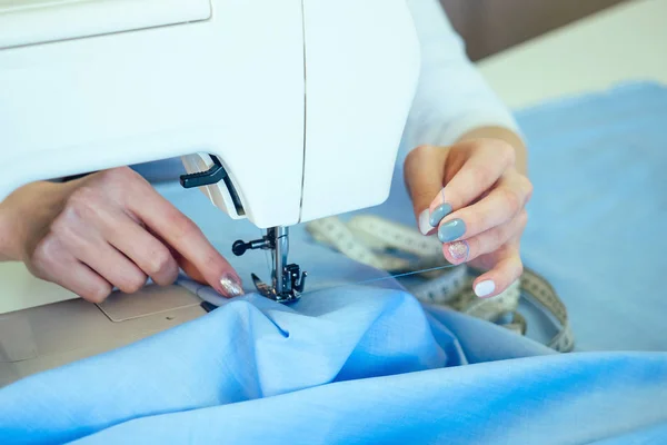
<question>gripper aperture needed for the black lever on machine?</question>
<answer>0.9 centimetres</answer>
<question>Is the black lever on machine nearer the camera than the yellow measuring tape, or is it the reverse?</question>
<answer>The black lever on machine</answer>
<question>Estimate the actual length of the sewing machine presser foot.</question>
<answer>4.6 centimetres</answer>
